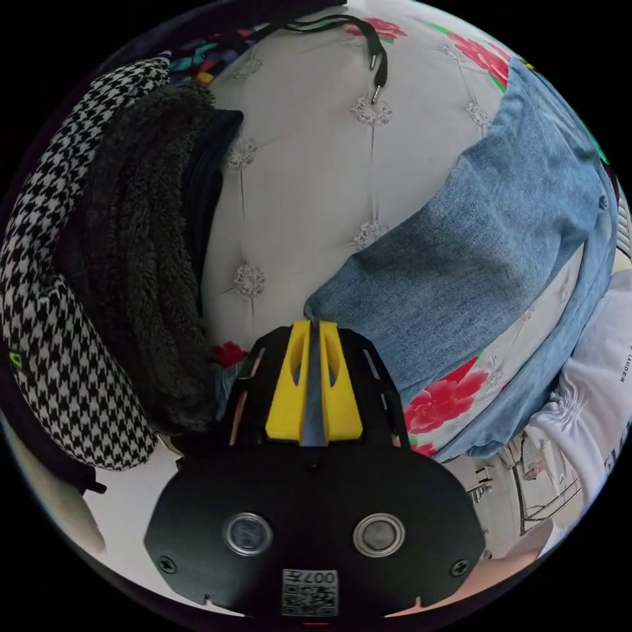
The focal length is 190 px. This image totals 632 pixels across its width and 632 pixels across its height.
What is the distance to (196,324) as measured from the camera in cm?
18.2

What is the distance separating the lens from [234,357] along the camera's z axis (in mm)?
234

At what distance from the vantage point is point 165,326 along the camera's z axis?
0.472 ft

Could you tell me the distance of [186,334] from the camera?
0.563ft
